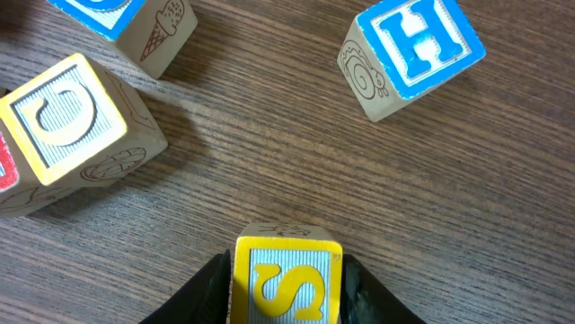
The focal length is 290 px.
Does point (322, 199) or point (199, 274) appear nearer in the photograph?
point (199, 274)

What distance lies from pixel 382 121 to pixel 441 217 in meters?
0.04

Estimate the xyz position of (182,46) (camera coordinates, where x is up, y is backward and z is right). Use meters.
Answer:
(0.046, -0.117, -0.041)

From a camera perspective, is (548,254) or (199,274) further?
(548,254)

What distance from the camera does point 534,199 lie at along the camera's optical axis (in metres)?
0.11

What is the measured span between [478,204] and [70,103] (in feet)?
0.48

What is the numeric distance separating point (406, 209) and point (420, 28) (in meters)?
0.06

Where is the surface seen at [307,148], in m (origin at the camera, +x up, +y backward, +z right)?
(0.005, -0.114, 0.009)

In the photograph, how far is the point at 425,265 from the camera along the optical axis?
11.1cm

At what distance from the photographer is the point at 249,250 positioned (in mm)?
82

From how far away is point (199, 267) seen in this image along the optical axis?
11.0cm

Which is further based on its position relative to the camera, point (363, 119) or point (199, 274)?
point (363, 119)

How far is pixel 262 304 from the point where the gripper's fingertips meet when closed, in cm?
1.6

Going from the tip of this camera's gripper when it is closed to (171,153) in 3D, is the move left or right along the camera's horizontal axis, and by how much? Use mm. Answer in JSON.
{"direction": "left", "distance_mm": 44}

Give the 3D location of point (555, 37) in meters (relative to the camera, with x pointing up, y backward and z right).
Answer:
(0.051, -0.120, 0.112)

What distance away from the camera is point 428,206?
0.370 ft

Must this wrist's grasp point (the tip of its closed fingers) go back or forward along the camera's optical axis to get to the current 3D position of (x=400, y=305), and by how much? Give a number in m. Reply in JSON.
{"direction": "back", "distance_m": 0.033}

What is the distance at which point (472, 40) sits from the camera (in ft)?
0.28

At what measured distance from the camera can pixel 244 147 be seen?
0.374ft

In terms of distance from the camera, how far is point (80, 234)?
4.33 inches

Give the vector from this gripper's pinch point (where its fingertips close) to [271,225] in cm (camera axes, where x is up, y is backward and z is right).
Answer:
(1.2, -1.0, -0.4)

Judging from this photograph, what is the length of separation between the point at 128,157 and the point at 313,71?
76 mm

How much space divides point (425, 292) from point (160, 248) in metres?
0.10

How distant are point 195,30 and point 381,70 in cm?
7.7

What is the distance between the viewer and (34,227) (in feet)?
0.36
